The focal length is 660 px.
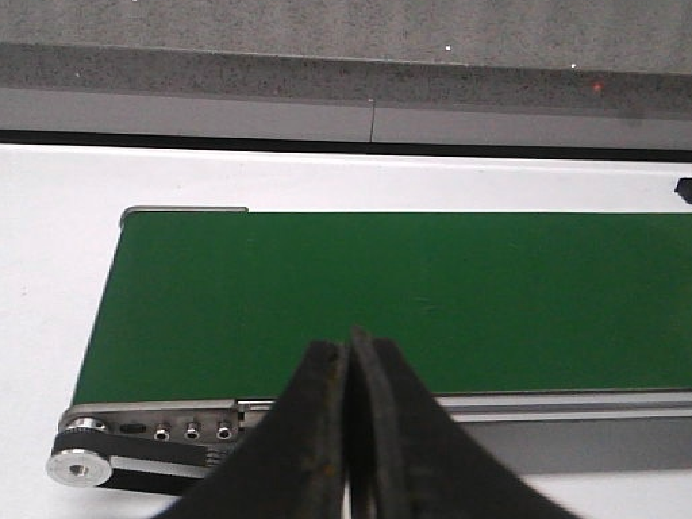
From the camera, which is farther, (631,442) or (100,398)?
(631,442)

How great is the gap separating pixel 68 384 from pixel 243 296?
12.5 cm

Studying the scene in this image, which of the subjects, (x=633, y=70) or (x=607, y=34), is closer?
(x=633, y=70)

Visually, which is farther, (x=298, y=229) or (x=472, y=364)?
(x=298, y=229)

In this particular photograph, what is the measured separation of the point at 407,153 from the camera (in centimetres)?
63.2

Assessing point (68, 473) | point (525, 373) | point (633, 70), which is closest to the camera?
point (68, 473)

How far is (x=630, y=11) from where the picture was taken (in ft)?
2.282

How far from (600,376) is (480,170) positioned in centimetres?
30.6

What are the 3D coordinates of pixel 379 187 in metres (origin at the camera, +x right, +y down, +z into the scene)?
(0.029, -0.064, 0.586)

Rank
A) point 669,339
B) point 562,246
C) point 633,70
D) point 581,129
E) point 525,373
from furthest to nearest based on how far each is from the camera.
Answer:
point 581,129 > point 633,70 > point 562,246 > point 669,339 > point 525,373

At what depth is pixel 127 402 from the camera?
314 mm

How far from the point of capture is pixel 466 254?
0.414 metres

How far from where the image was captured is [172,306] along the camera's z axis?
1.193ft

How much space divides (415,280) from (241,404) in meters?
0.131

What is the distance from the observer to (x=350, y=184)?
0.586 meters

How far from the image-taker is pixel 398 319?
36.9cm

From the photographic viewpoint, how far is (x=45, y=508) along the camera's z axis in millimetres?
345

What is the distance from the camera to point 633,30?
2.143 ft

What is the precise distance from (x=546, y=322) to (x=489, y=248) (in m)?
0.066

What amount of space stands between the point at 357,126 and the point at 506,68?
0.141 meters

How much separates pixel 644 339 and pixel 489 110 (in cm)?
29.9

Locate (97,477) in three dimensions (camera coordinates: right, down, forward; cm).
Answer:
(-11.1, 9.7, 30.2)

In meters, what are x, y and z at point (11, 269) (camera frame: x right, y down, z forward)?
(-0.236, 0.007, 0.471)
